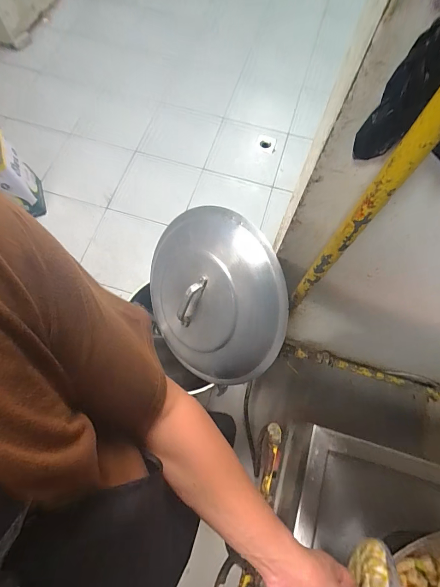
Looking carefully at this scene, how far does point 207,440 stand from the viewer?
1.177ft

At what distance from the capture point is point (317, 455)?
2.017ft

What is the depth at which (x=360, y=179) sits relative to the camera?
0.352m

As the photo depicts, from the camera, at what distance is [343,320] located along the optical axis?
78.6 centimetres

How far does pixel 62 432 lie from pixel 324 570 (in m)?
0.396

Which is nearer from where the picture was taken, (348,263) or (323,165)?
(323,165)

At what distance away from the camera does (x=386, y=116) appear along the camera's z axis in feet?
0.874

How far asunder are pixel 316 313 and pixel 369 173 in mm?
488

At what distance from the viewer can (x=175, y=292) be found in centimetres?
69.7

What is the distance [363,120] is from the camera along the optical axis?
28.2cm

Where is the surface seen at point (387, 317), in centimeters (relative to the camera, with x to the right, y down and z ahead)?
(39.1, 5.7, 72.3)

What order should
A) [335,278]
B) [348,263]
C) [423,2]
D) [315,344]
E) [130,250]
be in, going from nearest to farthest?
1. [423,2]
2. [348,263]
3. [335,278]
4. [315,344]
5. [130,250]

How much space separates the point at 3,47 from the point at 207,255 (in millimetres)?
2318

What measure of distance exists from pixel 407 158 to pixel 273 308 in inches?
14.89

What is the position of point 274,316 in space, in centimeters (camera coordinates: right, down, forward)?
(10.7, 4.6, 60.7)

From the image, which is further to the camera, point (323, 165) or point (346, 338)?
point (346, 338)

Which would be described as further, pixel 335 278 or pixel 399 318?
pixel 399 318

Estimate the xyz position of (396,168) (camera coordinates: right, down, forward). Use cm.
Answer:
(15.6, -11.0, 27.2)

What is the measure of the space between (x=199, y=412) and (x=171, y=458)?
0.057 m

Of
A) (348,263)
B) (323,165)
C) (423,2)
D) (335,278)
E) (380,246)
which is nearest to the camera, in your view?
(423,2)

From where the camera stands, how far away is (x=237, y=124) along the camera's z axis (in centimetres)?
162.4

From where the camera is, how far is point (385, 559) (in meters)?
0.418

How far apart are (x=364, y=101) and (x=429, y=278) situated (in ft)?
1.251
